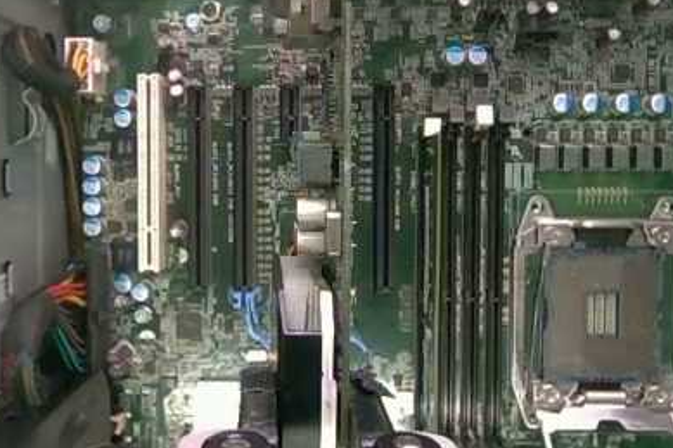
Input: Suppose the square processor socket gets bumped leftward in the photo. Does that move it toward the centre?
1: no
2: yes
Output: 2: yes
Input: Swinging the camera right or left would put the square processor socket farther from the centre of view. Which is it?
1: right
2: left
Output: 2: left
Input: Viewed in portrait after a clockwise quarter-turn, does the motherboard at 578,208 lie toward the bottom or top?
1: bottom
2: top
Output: 1: bottom
